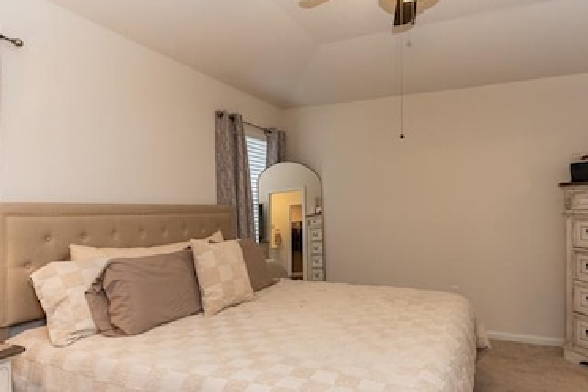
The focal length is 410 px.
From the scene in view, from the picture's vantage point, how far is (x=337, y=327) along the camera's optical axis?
79.9 inches

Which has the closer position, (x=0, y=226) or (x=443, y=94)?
(x=0, y=226)

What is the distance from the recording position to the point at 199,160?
3.58 metres

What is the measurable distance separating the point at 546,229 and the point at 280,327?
2.91m

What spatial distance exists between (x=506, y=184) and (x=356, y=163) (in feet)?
5.14

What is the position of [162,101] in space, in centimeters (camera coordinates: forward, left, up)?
(323, 99, 71)

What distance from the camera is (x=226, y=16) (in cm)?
301

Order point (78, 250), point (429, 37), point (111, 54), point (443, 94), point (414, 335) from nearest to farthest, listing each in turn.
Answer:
point (414, 335) < point (78, 250) < point (111, 54) < point (429, 37) < point (443, 94)

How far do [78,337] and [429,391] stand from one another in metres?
1.59

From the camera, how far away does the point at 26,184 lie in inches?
92.4

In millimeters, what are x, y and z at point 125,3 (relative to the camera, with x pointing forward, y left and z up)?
(2650, 1022, 1177)

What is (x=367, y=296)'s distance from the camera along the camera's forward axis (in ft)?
8.89

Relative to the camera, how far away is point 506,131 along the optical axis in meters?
3.82

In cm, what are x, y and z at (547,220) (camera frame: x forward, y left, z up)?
(362, -238, -23)

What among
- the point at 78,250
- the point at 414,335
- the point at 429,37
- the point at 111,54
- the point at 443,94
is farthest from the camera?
the point at 443,94

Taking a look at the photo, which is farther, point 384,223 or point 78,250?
point 384,223

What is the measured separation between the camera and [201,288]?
246cm

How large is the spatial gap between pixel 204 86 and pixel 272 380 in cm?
284

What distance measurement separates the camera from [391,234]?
4.34 metres

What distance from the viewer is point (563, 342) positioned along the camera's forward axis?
3506 mm

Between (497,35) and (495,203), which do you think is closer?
(497,35)

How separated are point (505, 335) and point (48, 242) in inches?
151

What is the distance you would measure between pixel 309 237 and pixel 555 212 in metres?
2.45
